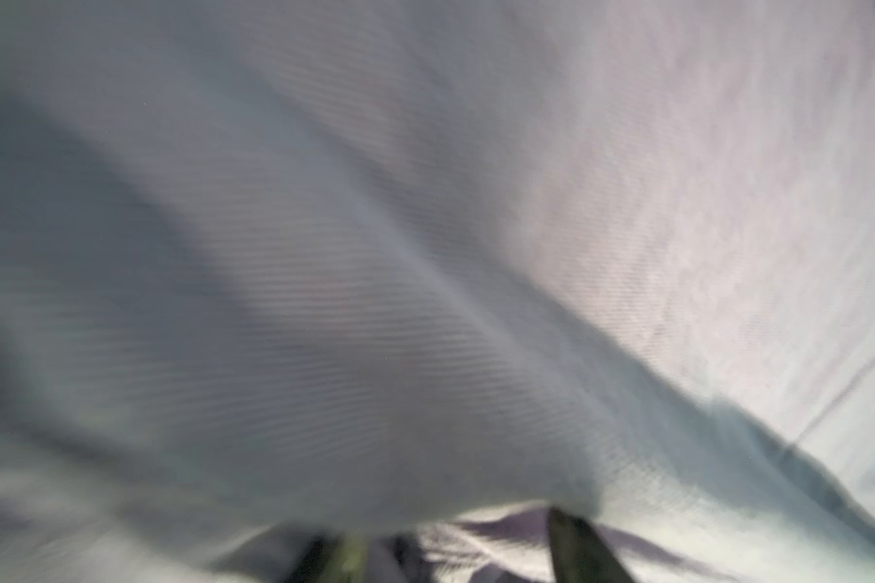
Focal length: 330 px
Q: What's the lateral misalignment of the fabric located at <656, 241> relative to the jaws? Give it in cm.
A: Looks like 6.3 cm right.
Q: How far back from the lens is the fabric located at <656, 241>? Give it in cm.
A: Its depth is about 10.1 cm.
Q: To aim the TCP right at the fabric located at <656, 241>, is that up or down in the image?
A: Camera frame says up.
